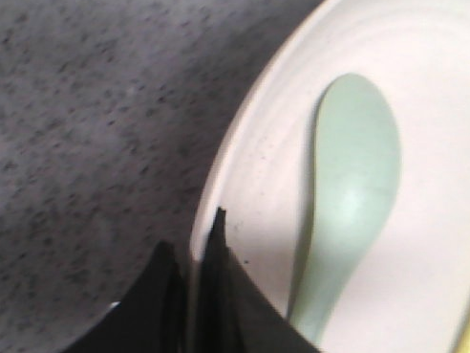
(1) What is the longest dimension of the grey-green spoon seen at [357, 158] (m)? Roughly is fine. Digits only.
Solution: 0.08
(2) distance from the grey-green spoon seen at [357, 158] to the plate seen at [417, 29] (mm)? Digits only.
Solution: 50
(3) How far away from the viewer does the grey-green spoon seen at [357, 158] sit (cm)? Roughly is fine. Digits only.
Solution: 17
